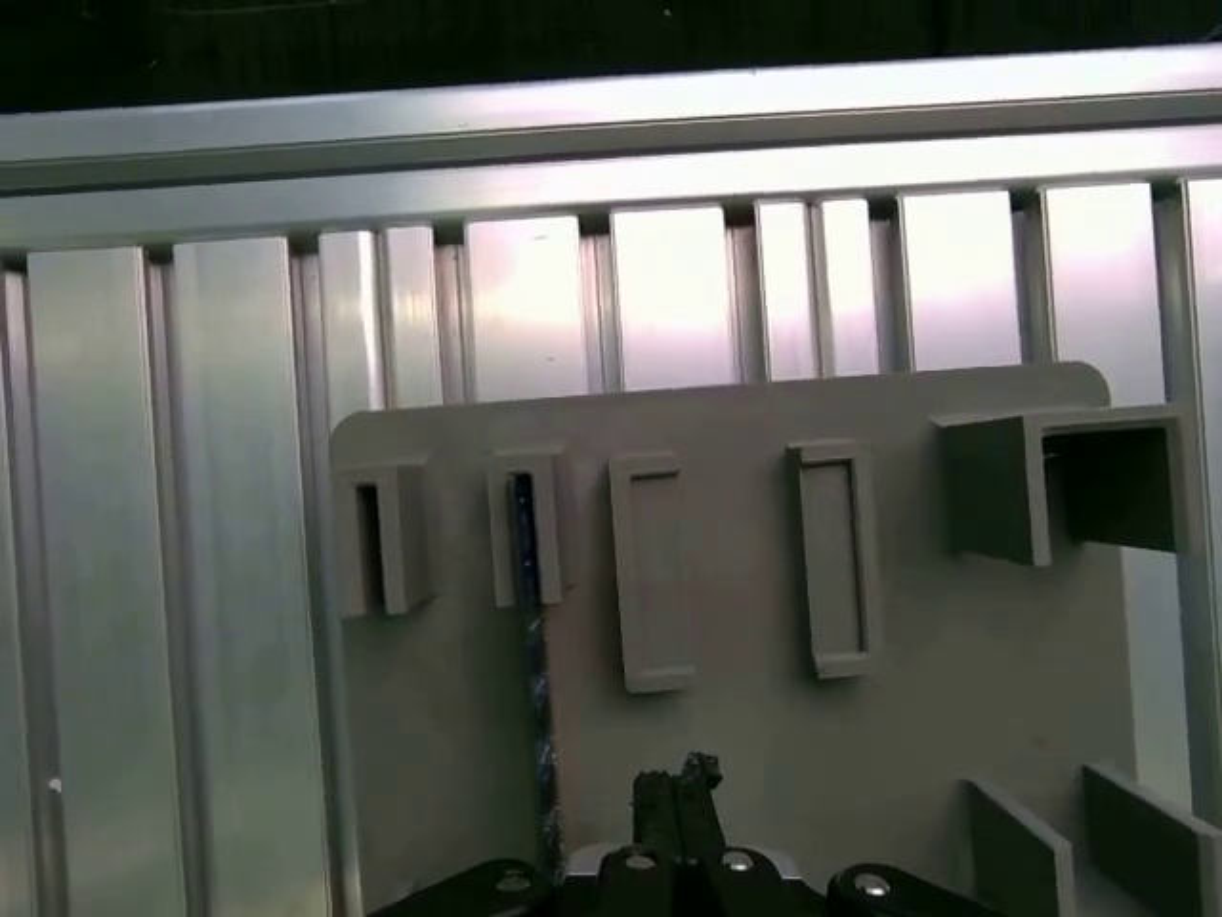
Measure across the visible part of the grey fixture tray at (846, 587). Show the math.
Physical span ~ 20.8 cm
Edge pixels: (347, 674), (1126, 639)
Span in pixels = sqrt((1126 - 347)**2 + (674 - 639)**2) = 780 px
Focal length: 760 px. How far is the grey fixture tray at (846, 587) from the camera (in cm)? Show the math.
Depth = focal length * physical span / span in pixels = 760 * 20.8 / 780 = 20.3 cm
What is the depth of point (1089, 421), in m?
0.163
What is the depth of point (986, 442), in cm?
17.8
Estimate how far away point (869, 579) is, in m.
0.188
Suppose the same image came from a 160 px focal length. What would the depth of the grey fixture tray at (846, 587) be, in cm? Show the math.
Depth = focal length * physical span / span in pixels = 160 * 20.8 / 780 = 4.3 cm
